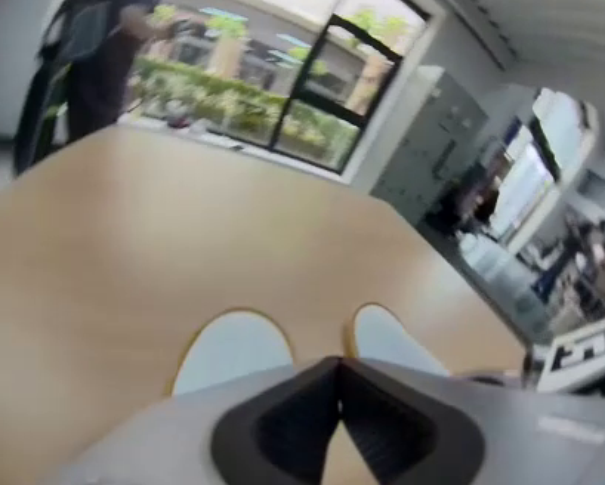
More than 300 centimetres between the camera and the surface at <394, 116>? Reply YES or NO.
NO

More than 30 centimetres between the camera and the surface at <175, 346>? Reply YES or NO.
NO

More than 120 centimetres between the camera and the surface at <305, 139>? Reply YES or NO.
YES

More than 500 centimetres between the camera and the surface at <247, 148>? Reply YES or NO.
NO

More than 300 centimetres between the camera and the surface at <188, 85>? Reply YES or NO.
NO

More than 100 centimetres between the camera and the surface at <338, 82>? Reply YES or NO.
YES

